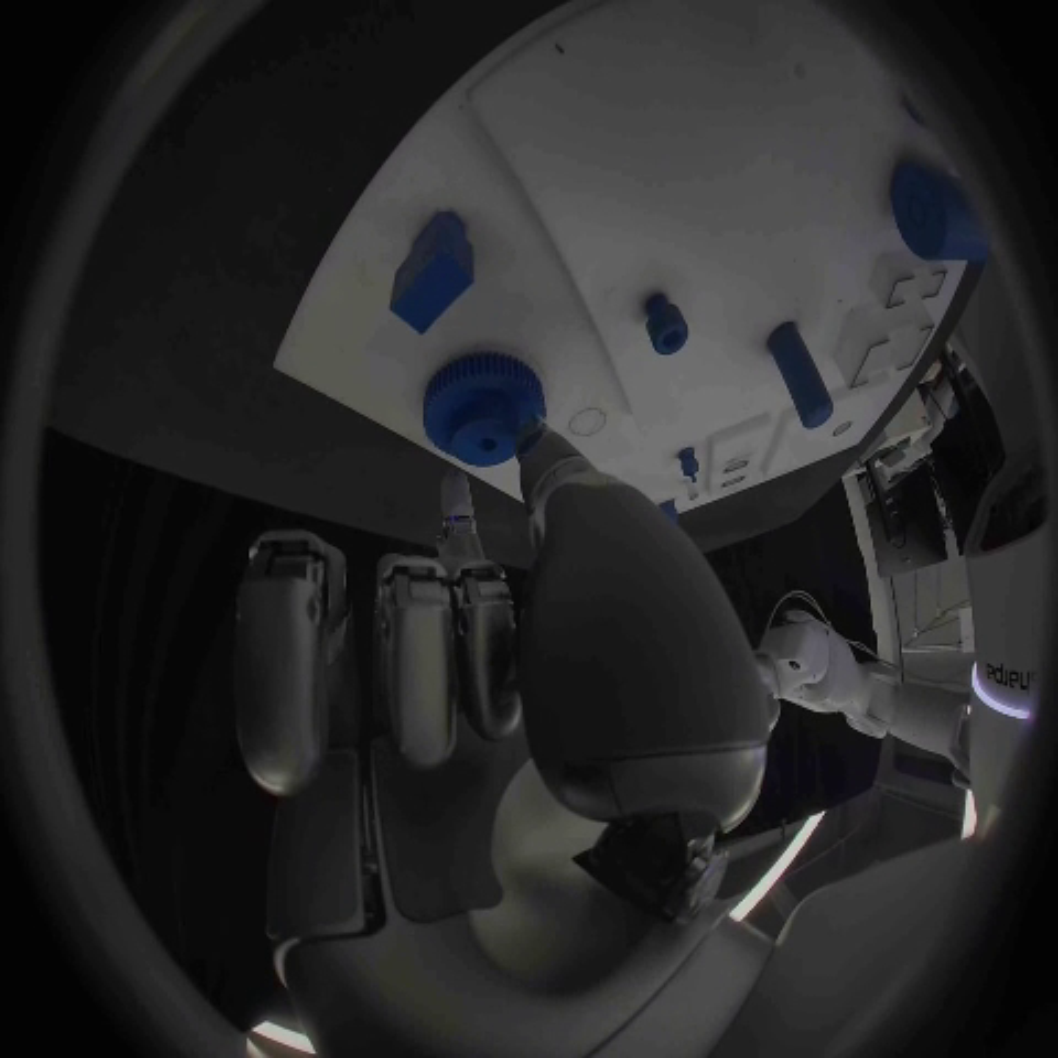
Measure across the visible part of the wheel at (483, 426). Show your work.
Actual size ≈ 4.7 cm
Opposite edges: (483, 353), (483, 466)
Size in pixels = 466 - 353 = 113 px
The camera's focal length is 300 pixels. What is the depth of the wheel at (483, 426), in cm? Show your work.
Distance = focal length · actual size / size in pixels = 300 · 4.7 / 113 = 12.5 cm
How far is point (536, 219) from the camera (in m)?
0.072
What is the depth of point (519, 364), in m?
0.121
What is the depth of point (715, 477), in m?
0.242
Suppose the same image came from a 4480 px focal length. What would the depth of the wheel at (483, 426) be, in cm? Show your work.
Distance = focal length · actual size / size in pixels = 4480 · 4.7 / 113 = 186.3 cm
